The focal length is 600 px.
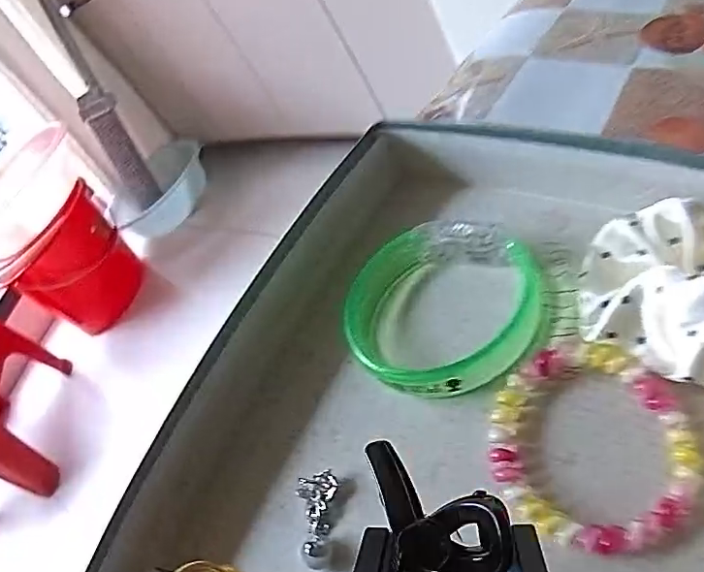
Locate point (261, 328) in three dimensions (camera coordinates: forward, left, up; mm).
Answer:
(248, 38, -17)

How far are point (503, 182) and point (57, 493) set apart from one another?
4.221 ft

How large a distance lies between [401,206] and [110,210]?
1.54 metres

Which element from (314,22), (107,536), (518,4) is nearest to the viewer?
(107,536)

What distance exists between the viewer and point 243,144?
1652 mm

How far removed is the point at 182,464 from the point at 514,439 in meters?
0.13

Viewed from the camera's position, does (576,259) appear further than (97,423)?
No

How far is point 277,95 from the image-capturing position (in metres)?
1.32

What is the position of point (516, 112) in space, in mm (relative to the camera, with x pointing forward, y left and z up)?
(299, -83, 94)

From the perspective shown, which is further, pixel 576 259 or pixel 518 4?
pixel 518 4

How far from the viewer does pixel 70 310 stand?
1.41m

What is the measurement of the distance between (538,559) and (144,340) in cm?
137.2

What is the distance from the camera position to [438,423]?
201 mm

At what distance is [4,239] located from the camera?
1.24 metres

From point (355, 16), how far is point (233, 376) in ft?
3.01

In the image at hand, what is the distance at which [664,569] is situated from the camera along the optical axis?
0.14 meters

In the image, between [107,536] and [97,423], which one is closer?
[107,536]

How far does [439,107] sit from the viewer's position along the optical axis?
1.090 ft

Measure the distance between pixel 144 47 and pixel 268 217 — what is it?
570mm

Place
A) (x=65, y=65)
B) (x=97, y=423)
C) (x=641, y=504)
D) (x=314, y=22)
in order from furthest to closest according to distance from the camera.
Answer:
(x=65, y=65)
(x=97, y=423)
(x=314, y=22)
(x=641, y=504)

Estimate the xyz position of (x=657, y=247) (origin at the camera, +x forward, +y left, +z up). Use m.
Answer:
(0.182, -0.101, 0.016)

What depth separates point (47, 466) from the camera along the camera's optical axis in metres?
1.21

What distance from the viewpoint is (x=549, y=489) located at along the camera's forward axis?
0.555 feet
